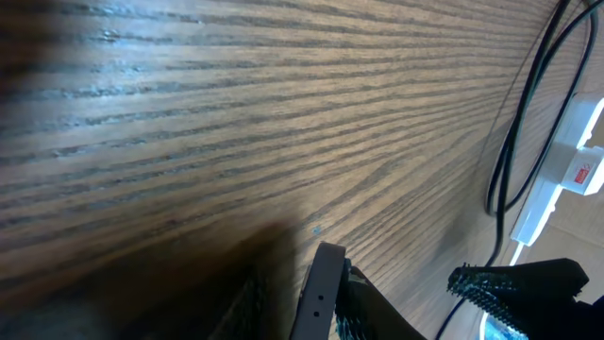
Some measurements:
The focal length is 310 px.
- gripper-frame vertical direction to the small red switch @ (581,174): Down.
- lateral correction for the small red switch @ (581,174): 323 mm right.
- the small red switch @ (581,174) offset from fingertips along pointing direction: 243 mm.
